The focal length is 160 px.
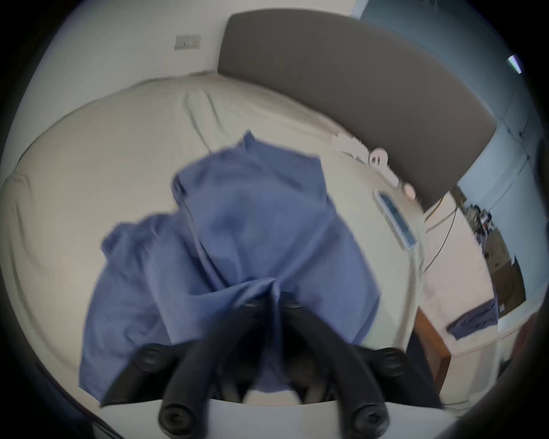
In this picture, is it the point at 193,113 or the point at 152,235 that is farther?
the point at 193,113

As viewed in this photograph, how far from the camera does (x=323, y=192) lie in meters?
0.265

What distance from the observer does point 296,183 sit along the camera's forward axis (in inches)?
9.95

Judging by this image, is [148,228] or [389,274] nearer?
[148,228]

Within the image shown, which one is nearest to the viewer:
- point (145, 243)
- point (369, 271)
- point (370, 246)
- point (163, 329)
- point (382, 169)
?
point (163, 329)

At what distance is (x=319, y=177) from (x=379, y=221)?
16.0 centimetres

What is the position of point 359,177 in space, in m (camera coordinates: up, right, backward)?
(0.110, 0.216, -0.371)

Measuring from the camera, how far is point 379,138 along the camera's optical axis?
470 millimetres

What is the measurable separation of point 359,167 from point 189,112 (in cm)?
49.9

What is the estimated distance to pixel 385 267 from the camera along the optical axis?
23.4cm

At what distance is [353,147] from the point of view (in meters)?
0.446

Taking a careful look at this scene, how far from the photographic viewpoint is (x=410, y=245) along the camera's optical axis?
28.9cm

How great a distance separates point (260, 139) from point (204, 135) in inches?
4.81

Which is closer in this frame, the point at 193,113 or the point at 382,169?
the point at 193,113

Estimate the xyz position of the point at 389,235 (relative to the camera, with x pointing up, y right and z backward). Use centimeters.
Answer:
(-3.2, 24.1, -28.6)

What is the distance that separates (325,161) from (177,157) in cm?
31.0

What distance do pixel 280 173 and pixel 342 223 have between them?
0.410 ft

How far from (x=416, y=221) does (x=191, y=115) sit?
0.696 metres

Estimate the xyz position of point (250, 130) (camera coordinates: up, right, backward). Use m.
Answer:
(0.214, -0.057, -0.346)

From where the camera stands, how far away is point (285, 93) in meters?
0.615

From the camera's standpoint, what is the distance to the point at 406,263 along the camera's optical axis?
25.6cm

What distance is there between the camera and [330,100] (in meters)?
0.508

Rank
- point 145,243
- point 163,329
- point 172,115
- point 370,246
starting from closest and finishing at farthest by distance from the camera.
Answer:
point 163,329, point 145,243, point 370,246, point 172,115
